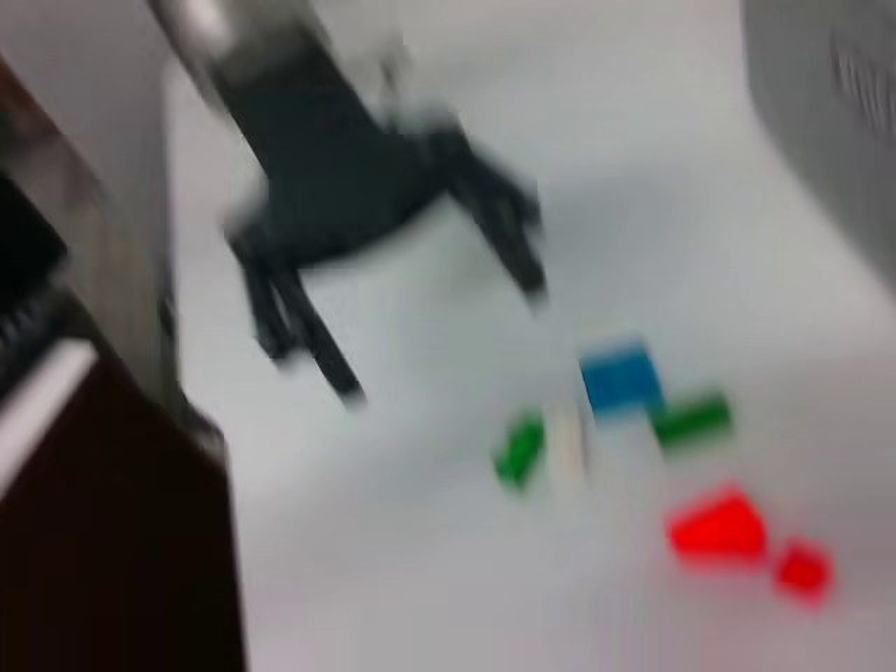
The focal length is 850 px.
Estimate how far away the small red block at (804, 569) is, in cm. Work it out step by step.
Physical span ≈ 1.8 cm
Opposite edges: (795, 593), (814, 548)
Span in the image = √((814 - 795)² + (593 - 548)²) = 49 px
Depth = focal length · physical span / span in the image = 850 · 1.8 / 49 = 31.2 cm
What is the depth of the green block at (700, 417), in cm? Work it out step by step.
Physical span ≈ 3.2 cm
Opposite edges: (654, 429), (730, 410)
Span in the image = √((730 - 654)² + (429 - 410)²) = 78 px
Depth = focal length · physical span / span in the image = 850 · 3.2 / 78 = 34.9 cm
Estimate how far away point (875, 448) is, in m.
0.33
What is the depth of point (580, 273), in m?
0.43
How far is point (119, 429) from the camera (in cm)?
88.0
